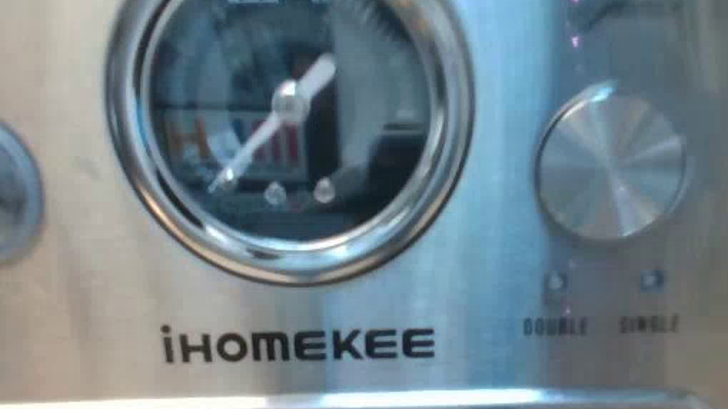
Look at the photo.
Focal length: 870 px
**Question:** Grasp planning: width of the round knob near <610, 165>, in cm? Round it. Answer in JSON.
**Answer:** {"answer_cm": 2}

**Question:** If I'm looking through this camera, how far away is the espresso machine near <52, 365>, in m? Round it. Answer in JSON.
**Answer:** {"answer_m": 0.13}

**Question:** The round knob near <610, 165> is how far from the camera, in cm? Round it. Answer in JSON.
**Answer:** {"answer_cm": 12}

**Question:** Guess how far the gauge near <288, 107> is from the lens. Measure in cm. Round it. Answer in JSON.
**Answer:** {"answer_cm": 12}

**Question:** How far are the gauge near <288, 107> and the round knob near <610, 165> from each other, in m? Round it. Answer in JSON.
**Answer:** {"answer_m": 0.04}

